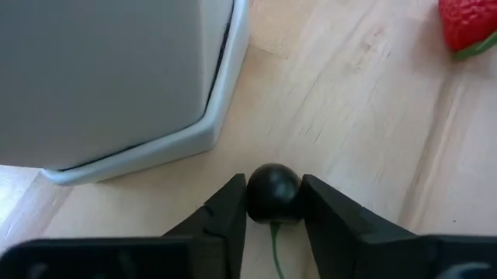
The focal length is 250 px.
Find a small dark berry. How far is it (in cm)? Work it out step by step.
Position in the image: (273, 194)
Edge pixels: (256, 222), (299, 219)
Apparent size = √((299 - 256)² + (222 - 219)²) = 43 px
Actual size ≈ 1.6 cm
Distance = focal length × actual size / apparent size = 250 × 1.6 / 43 = 9.3 cm
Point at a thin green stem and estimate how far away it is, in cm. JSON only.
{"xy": [275, 232], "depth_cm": 10.5}
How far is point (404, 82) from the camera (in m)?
0.117
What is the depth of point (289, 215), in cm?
9.2
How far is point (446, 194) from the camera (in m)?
0.103
